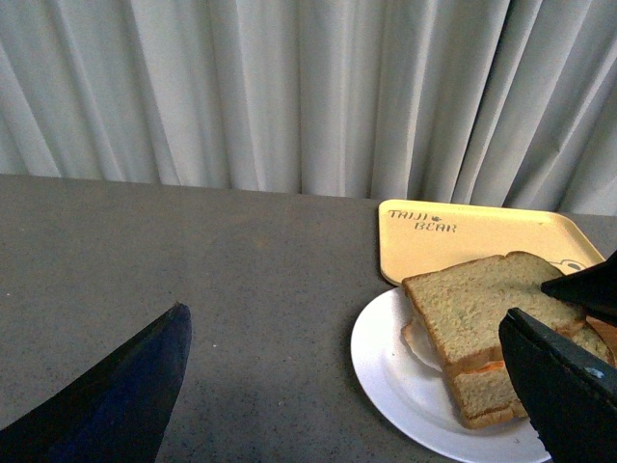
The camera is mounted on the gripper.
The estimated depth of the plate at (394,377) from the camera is 36.0 centimeters.
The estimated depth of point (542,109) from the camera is 55.5 centimeters.
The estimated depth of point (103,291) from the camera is 47.3 centimeters.
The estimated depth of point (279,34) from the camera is 57.6 centimeters.
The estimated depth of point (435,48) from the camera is 55.6 centimeters.
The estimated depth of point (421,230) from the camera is 59.6 centimeters.
